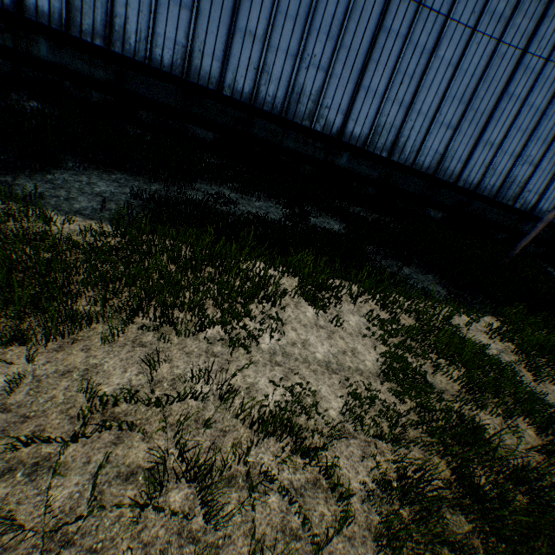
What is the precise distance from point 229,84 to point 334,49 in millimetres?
4743

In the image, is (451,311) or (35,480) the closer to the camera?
(35,480)

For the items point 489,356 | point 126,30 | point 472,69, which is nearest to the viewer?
point 489,356

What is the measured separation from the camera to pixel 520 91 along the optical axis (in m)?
13.8

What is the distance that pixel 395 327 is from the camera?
6.18 metres

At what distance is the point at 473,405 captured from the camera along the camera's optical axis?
484cm

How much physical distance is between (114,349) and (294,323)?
9.62 ft

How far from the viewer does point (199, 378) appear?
3.61m

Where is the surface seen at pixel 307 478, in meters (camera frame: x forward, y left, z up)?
(3.21, -0.35, -2.32)

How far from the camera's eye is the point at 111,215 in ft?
19.7

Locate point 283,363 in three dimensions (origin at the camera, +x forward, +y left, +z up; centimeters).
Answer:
(440, -9, -137)

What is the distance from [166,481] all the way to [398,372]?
13.2 feet

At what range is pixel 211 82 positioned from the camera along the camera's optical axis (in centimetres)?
1171

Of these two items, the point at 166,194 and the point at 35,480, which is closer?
the point at 35,480

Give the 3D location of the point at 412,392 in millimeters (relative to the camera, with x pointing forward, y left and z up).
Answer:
(4641, -2255, -1922)

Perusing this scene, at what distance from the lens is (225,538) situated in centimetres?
255

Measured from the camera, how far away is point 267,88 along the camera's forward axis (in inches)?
477

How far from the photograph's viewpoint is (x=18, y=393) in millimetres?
2930

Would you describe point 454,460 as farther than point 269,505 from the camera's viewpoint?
Yes

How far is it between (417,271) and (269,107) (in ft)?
31.2

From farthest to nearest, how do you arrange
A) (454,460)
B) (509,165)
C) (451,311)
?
(509,165) → (451,311) → (454,460)

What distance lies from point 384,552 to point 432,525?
86cm

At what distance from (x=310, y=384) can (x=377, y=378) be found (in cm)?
138
